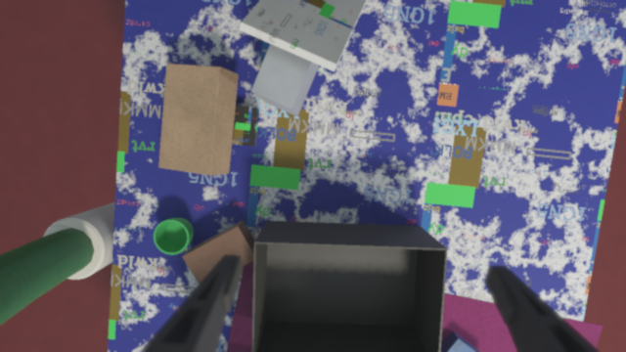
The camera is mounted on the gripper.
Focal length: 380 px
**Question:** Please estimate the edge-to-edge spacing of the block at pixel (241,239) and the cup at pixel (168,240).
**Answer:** 0.2in

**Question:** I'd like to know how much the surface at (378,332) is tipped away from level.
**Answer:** 90°

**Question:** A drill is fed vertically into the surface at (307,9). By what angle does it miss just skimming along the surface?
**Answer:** 45°

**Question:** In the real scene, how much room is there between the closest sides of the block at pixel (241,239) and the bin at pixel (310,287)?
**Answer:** 0.3in

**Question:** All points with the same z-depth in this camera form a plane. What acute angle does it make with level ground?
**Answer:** 6°

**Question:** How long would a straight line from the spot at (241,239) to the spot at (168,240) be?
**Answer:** 4.6in

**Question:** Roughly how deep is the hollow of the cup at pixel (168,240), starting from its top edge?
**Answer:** 1.2in

